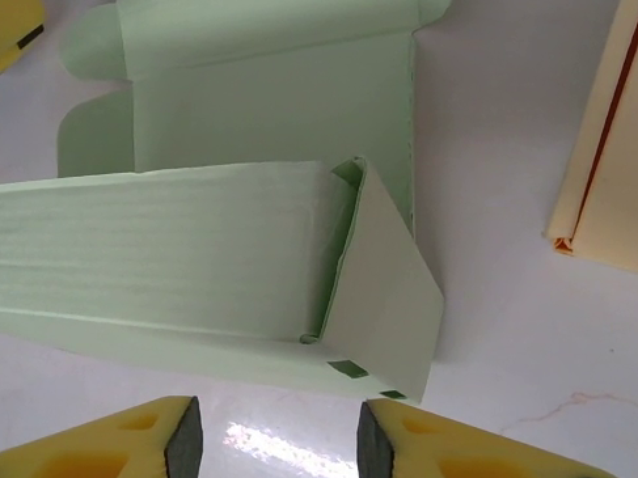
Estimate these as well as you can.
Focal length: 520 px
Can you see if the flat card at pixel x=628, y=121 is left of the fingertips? No
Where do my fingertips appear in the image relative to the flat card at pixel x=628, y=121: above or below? Below
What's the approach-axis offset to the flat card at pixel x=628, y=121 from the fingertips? 6.3 cm
